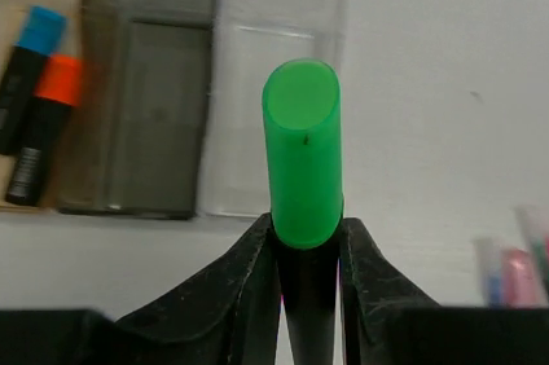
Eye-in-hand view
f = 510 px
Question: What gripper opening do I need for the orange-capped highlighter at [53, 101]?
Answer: ~0.023 m

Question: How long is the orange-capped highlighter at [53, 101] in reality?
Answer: ~0.104 m

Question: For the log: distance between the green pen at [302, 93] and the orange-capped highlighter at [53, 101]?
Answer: ~0.293 m

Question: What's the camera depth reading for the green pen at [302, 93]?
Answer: ~0.101 m

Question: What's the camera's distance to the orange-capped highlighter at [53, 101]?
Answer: ~0.332 m

